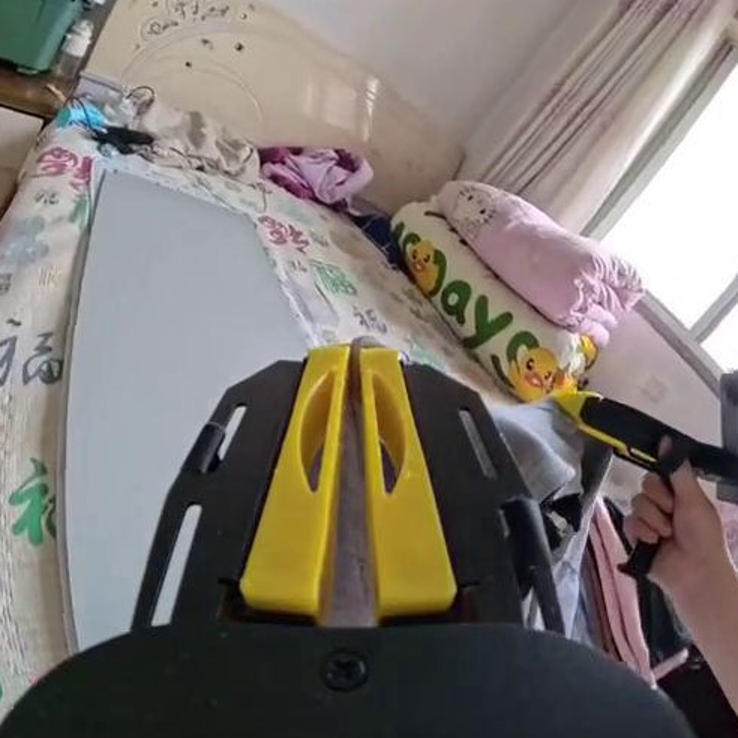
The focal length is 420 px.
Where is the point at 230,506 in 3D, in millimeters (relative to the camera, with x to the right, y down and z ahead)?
(-26, 26, 75)

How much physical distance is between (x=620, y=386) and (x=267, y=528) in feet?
6.372

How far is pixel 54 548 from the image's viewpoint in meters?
0.340

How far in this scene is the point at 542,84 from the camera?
183.8 centimetres

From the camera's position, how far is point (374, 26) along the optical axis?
1.562m

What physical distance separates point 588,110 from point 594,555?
197.9cm

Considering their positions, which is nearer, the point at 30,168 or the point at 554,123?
the point at 30,168

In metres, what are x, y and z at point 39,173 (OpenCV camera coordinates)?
(-0.782, -0.451, 0.737)

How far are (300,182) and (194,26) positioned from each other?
798 millimetres

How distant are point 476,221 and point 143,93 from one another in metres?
1.299

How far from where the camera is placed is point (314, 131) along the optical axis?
1780 millimetres

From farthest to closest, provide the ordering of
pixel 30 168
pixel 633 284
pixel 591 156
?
pixel 591 156, pixel 633 284, pixel 30 168

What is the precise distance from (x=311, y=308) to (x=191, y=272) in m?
0.328

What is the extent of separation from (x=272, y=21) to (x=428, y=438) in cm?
195.6

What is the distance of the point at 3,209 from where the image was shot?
36.97 inches

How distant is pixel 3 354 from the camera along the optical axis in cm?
44.1

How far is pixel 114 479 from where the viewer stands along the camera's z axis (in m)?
0.426

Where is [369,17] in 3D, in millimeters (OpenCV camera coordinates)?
(17, -1613, 1516)

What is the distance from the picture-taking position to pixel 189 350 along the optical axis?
2.171ft

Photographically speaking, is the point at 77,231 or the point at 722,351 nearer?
the point at 77,231

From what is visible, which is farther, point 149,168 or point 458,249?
point 458,249

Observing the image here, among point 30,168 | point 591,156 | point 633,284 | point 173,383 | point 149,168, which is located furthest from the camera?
point 591,156

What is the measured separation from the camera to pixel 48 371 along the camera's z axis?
0.475 metres
